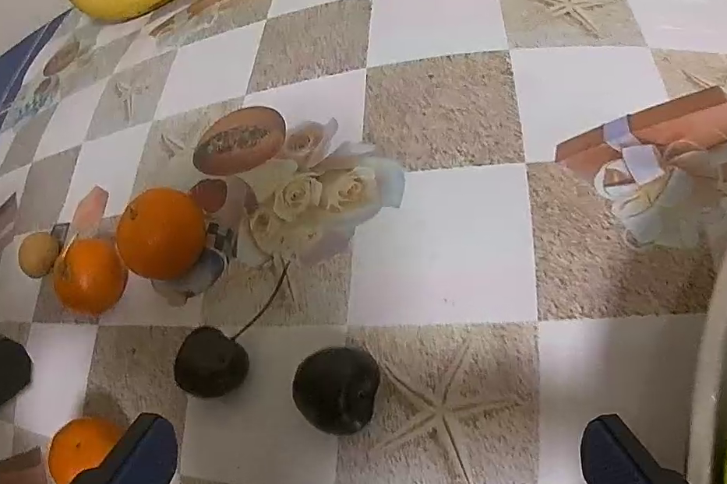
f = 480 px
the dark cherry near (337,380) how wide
0.026 m
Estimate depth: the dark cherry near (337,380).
0.141 m
